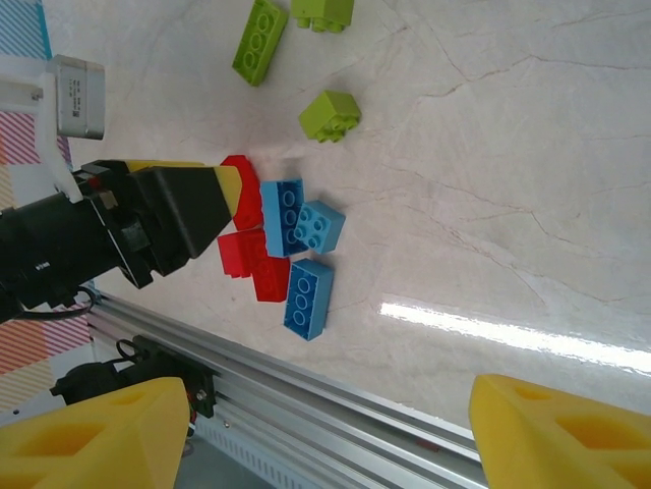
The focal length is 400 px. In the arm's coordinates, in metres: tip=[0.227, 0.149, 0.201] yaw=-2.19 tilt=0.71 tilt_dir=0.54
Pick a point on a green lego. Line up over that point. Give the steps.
Green lego: pixel (268, 19)
Spot straight below the gripper: (524, 252)
Offset right in the picture ≈ -0.195 m
Offset up in the picture ≈ 0.169 m
Picture right, in the arm's axes = (cos(yaw), sin(yaw)) = (cos(-2.19), sin(-2.19)) = (-0.580, -0.814)
Picture up, in the arm's axes = (-sin(yaw), cos(yaw)) = (0.814, -0.580)
Move = offset right * picture right + offset up * picture up = -0.195 * (-0.580, -0.814) + 0.169 * (0.814, -0.580) = (0.251, 0.061) m
Goal = tip + move = (0.227, 0.149) + (0.251, 0.061) = (0.478, 0.210) m
Distance to move = sqrt(0.251^2 + 0.061^2) = 0.258 m
Lined up before moving (within 0.02 m)? 0.258 >= 0.02, so no
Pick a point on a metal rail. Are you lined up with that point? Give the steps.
Metal rail: pixel (344, 437)
Spot straight below the gripper: (524, 252)
Offset right in the picture ≈ -0.145 m
Offset up in the picture ≈ -0.200 m
Picture right, in the arm's axes = (cos(yaw), sin(yaw)) = (cos(-2.19), sin(-2.19)) = (-0.580, -0.814)
Picture up, in the arm's axes = (-sin(yaw), cos(yaw)) = (0.814, -0.580)
Move = offset right * picture right + offset up * picture up = -0.145 * (-0.580, -0.814) + (-0.200) * (0.814, -0.580) = (-0.079, 0.234) m
Goal = tip + move = (0.227, 0.149) + (-0.079, 0.234) = (0.148, 0.383) m
Distance to move = sqrt((-0.079)^2 + 0.234^2) = 0.247 m
Lined up (within 0.02 m)? 0.247 >= 0.02, so no
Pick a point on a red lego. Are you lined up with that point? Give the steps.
Red lego: pixel (247, 218)
Spot straight below the gripper: (524, 252)
Offset right in the picture ≈ -0.231 m
Offset up in the picture ≈ 0.006 m
Picture right, in the arm's axes = (cos(yaw), sin(yaw)) = (cos(-2.19), sin(-2.19)) = (-0.580, -0.814)
Picture up, in the arm's axes = (-sin(yaw), cos(yaw)) = (0.814, -0.580)
Move = offset right * picture right + offset up * picture up = -0.231 * (-0.580, -0.814) + 0.006 * (0.814, -0.580) = (0.139, 0.185) m
Goal = tip + move = (0.227, 0.149) + (0.139, 0.185) = (0.366, 0.334) m
Distance to move = sqrt(0.139^2 + 0.185^2) = 0.231 m
Lined up (within 0.02 m)? 0.231 >= 0.02, so no
